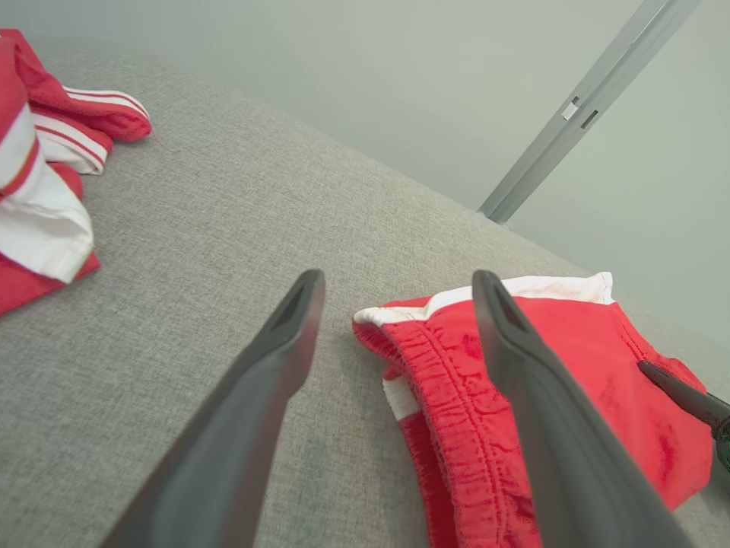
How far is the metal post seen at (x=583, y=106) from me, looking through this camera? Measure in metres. 0.594 m
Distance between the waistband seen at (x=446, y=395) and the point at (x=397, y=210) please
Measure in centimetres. 19.3 cm
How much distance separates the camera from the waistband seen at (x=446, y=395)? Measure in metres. 0.149 m
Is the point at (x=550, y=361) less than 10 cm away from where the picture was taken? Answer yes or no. yes
